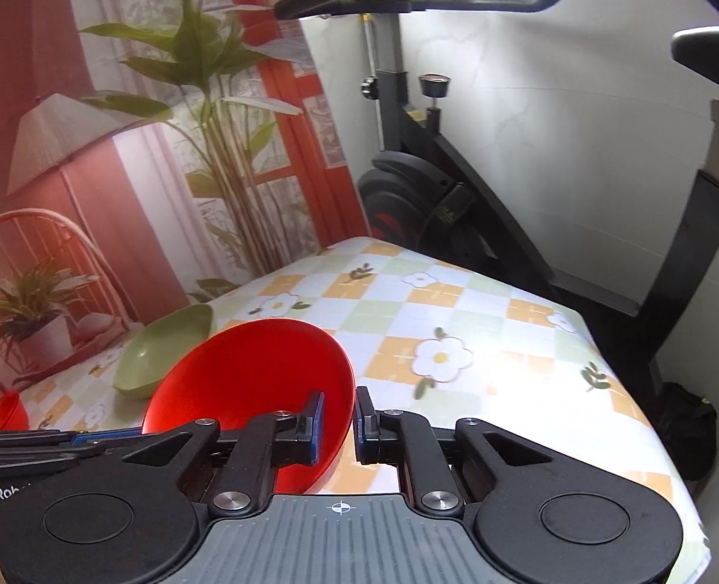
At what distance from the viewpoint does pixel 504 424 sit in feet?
0.781

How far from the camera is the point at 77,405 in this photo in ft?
1.230

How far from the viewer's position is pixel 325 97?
23.98 inches

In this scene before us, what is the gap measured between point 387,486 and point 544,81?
80.0 cm

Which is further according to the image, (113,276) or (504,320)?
(113,276)

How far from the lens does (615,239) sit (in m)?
0.634

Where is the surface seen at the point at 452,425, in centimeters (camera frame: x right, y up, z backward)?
(7.2, -10.0, -25.0)

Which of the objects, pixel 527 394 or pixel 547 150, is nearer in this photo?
pixel 527 394

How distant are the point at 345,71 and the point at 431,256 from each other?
0.643 metres

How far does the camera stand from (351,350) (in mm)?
350

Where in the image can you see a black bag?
(685,432)

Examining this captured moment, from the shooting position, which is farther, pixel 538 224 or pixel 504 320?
pixel 538 224

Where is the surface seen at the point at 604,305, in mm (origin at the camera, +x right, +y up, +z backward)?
(391, -14, -468)

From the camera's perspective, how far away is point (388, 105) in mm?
647

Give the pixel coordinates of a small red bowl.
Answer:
[5,411]

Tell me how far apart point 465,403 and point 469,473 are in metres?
0.203

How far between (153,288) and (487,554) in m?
0.705

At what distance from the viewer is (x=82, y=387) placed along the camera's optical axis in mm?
409

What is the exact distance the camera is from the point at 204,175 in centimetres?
57.5
